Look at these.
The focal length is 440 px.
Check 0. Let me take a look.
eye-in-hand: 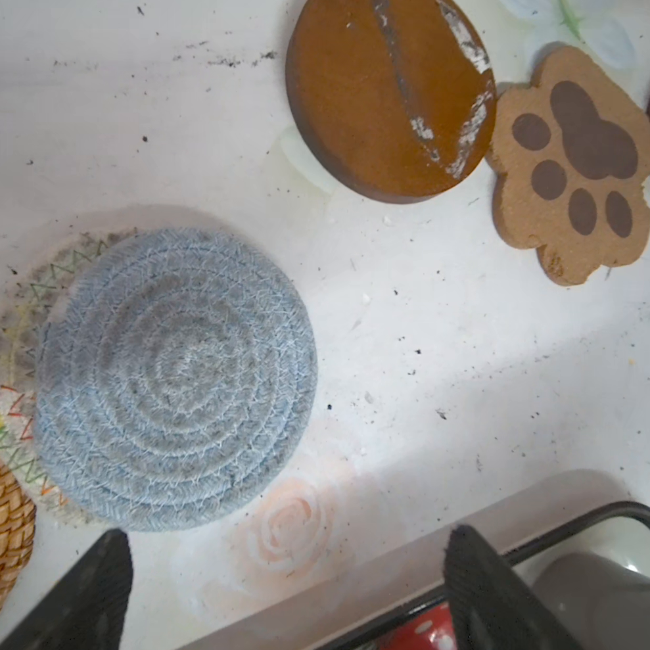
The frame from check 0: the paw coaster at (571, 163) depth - 245 mm
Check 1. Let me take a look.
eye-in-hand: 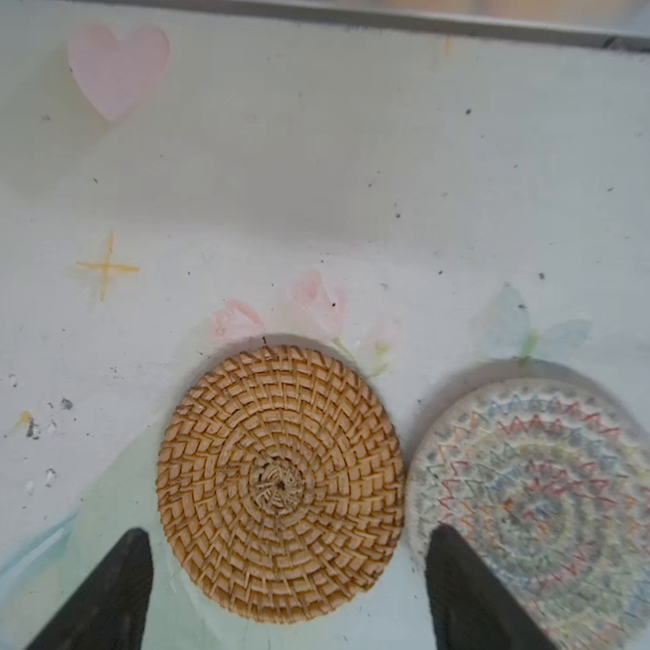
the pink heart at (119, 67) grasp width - 46 mm
